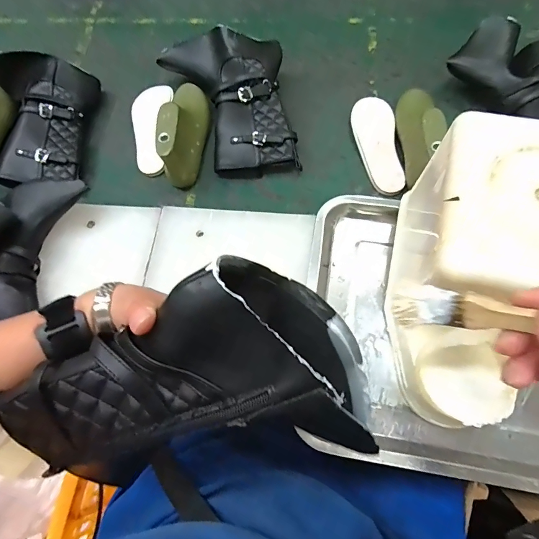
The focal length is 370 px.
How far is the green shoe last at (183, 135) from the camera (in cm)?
54.4
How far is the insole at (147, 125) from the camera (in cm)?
58.3
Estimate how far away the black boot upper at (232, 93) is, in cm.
55.7
